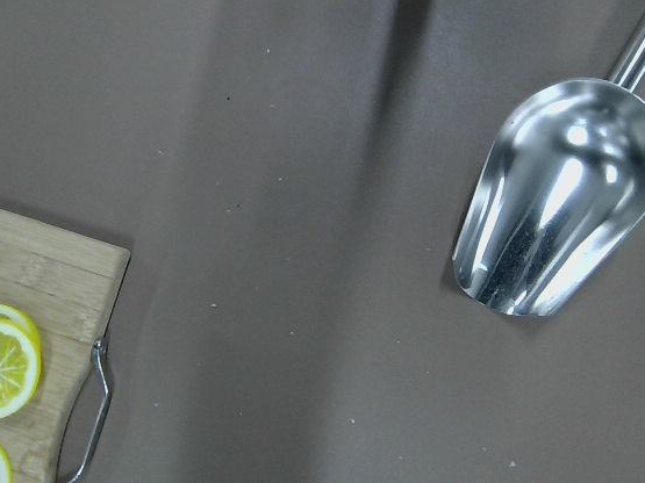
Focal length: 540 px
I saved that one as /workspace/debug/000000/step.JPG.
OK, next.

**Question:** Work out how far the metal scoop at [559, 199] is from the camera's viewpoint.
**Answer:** 33.1 centimeters

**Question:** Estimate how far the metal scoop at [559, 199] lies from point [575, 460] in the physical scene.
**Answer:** 16.4 centimeters

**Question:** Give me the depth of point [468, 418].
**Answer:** 34.6 centimeters

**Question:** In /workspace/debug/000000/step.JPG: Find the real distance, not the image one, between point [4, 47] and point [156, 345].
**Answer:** 24.4 centimeters

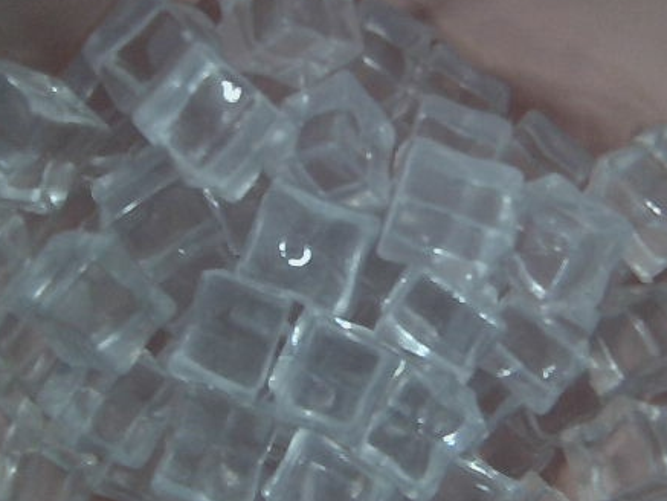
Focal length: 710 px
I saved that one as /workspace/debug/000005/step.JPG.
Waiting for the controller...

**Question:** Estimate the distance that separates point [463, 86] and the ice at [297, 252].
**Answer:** 5.8 centimeters

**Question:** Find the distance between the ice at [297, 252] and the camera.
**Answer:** 14.9 centimeters

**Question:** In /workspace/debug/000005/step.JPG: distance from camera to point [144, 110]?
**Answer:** 14.4 centimeters

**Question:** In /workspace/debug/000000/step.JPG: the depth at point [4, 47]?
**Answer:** 38.2 centimeters

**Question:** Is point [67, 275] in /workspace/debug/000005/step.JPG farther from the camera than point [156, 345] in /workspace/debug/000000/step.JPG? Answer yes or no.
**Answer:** No

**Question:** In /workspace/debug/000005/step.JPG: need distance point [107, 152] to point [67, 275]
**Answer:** 2.7 centimeters

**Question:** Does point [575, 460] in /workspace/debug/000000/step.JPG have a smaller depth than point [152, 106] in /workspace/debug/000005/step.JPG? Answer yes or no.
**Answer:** No

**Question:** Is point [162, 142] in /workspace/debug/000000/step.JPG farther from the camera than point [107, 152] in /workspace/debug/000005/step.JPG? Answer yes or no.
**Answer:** Yes

